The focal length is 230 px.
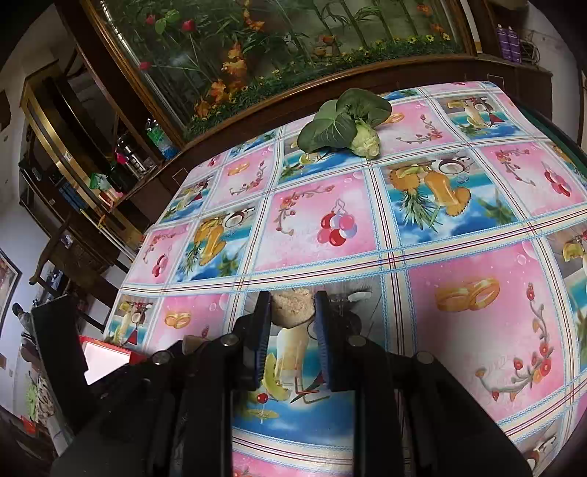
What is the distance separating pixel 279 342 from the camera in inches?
6.52

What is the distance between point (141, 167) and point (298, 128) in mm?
1592

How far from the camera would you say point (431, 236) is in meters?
0.163

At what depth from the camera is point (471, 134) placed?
0.213 m

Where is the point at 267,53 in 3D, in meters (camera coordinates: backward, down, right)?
(-0.834, -0.945, -0.118)

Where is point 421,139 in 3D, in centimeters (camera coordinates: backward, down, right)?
(-25.0, -14.1, 17.9)

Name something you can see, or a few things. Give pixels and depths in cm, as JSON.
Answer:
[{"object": "bok choy", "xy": [348, 121], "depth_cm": 24.9}]

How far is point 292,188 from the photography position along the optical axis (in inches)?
11.67

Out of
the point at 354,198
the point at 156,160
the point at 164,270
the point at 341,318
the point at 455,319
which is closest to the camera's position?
the point at 341,318

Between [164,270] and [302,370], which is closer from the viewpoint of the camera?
[302,370]

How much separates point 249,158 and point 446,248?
37.7cm

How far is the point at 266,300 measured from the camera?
0.111 metres

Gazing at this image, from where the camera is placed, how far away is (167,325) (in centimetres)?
23.4

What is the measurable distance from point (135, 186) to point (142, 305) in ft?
4.741

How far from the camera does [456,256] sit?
14.1 cm

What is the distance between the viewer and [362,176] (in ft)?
0.821

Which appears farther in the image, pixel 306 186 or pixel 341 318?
pixel 306 186

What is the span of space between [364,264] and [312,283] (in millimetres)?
46
